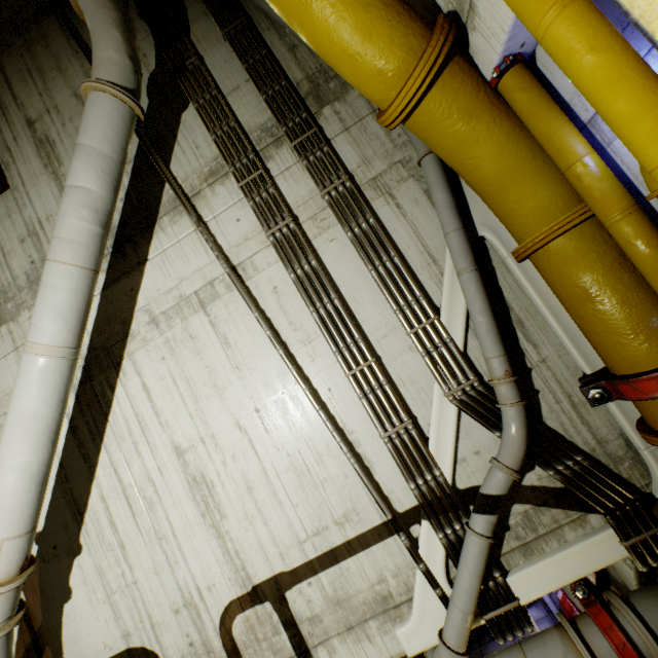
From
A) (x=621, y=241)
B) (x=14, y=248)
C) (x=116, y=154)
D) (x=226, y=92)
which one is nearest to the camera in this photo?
(x=621, y=241)

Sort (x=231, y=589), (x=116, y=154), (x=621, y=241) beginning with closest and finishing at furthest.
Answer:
(x=621, y=241)
(x=116, y=154)
(x=231, y=589)

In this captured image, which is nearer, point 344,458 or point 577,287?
point 577,287

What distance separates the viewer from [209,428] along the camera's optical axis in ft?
14.7

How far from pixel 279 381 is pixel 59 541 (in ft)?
13.1

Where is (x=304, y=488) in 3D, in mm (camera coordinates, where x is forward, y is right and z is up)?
(4188, -308, -2035)

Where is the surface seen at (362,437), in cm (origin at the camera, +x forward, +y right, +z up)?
(412, 42, -136)

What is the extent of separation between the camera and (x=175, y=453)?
14.9ft

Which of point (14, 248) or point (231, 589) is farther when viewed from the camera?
point (14, 248)

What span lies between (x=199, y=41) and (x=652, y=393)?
24.0 feet

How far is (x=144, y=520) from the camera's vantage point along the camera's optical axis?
4.52m

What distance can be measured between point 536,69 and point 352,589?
5894mm

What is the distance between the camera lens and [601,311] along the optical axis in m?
3.08

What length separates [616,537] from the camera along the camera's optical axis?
11.4 feet

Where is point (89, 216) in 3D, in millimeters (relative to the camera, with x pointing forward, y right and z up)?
(3697, -2686, 1265)

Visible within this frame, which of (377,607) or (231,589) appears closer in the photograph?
(377,607)

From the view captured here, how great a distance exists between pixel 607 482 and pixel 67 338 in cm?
621

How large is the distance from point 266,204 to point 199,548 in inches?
185

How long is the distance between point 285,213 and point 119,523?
486 cm

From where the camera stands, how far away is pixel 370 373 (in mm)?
4031

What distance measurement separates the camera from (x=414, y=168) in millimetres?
4320

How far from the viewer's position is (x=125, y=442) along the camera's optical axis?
4.68m

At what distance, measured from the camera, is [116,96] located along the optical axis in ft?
12.2
